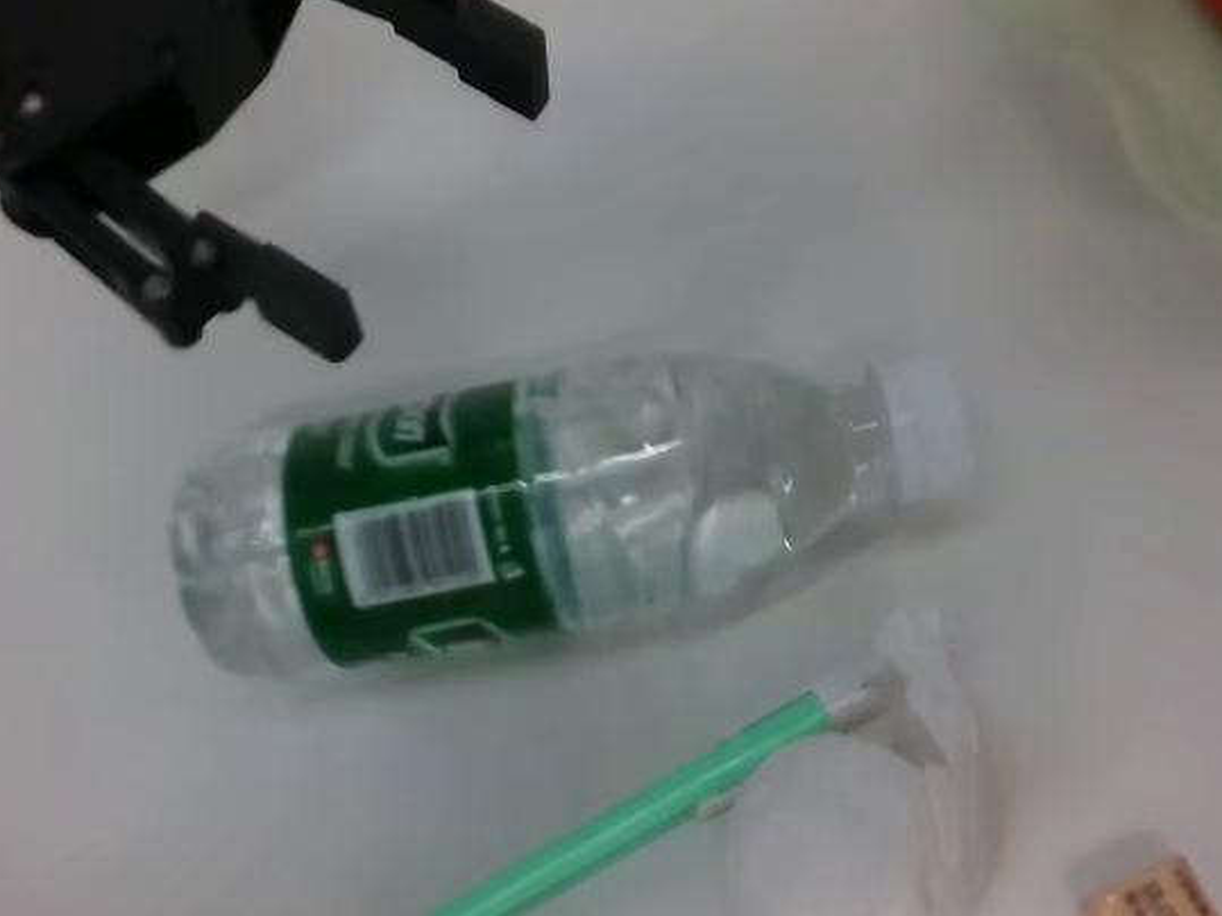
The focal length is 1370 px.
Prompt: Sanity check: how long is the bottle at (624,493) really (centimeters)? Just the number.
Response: 17

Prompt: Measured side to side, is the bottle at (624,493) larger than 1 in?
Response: Yes.

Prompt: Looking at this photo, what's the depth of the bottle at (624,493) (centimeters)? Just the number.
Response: 29

